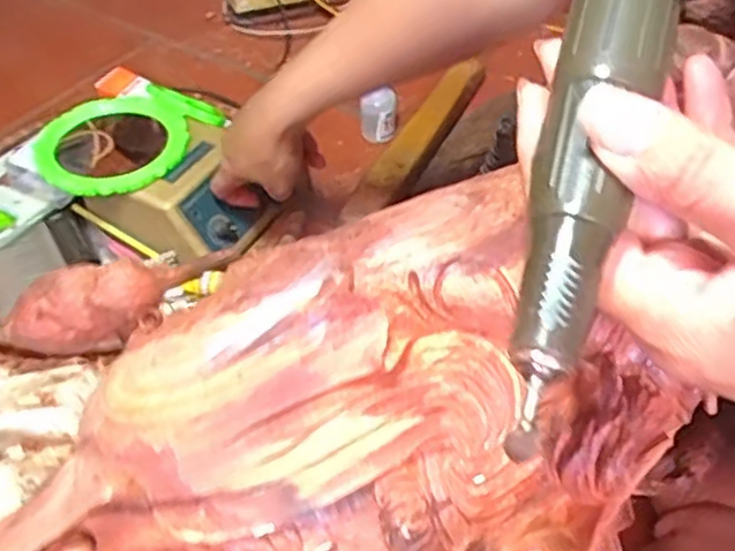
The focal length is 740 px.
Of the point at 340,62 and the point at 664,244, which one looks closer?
the point at 664,244

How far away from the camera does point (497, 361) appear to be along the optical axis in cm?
24.6

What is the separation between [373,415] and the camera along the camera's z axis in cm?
22.7

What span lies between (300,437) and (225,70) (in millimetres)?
734

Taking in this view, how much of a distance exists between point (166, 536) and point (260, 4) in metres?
0.840

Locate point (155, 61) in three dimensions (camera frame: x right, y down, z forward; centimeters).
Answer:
(-25.1, -25.4, 87.8)

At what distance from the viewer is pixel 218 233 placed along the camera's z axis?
63.7 cm

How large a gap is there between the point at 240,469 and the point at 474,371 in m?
0.081

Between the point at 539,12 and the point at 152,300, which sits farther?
the point at 539,12

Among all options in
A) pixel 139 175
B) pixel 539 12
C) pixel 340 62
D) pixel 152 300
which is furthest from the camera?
pixel 139 175

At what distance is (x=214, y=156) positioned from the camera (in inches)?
25.34

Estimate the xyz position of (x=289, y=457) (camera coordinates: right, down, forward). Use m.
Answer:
(-0.023, 0.054, 0.219)

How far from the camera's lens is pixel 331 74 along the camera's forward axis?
0.452 meters

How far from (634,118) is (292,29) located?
2.661 ft

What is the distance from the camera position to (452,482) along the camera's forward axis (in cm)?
23.6

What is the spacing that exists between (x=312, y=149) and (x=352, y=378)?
38.3cm

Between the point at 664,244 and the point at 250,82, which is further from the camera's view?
the point at 250,82

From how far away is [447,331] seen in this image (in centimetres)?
24.5

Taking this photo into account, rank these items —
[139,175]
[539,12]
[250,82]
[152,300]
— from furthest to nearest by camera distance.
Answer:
[250,82]
[139,175]
[539,12]
[152,300]

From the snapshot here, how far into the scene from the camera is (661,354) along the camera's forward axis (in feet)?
0.591

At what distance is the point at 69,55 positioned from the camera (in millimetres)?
978

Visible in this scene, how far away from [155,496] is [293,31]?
2.580ft

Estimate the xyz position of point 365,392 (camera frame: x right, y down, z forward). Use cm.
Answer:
(-0.1, 3.6, 22.8)
